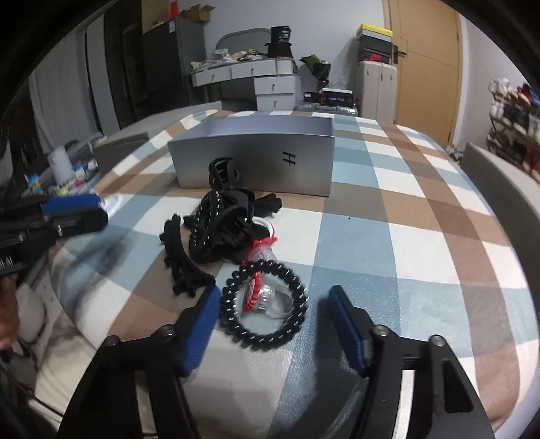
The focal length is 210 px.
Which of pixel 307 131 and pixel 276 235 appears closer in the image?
pixel 276 235

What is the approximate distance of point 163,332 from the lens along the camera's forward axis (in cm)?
6.9

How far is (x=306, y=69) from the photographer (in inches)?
59.34

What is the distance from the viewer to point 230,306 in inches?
4.39

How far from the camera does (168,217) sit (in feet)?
0.650

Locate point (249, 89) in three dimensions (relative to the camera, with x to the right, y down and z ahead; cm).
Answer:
(-26.7, -149.9, 177.6)

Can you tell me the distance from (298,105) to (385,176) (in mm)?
1379

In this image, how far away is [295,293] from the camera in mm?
112

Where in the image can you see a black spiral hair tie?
[265, 303]

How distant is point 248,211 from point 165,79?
226.3 centimetres

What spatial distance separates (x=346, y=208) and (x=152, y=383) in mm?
196

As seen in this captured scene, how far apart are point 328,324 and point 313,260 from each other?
0.050 m

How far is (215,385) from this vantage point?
8.7cm

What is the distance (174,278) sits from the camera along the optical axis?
134mm

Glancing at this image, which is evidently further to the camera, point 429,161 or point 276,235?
point 429,161

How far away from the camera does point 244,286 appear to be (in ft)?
0.419

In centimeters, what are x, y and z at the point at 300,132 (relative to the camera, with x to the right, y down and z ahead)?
(3.3, -13.5, 25.1)

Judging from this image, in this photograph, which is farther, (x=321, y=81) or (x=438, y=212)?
(x=321, y=81)
